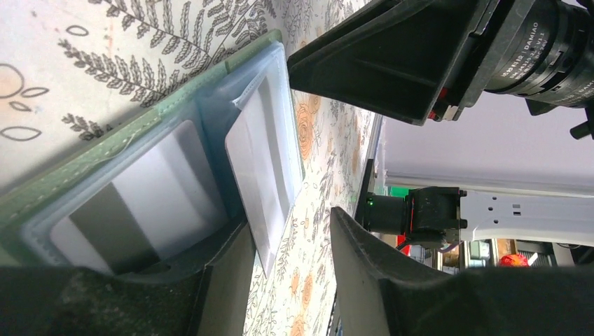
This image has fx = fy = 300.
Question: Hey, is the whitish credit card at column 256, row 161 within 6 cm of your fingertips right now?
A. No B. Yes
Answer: B

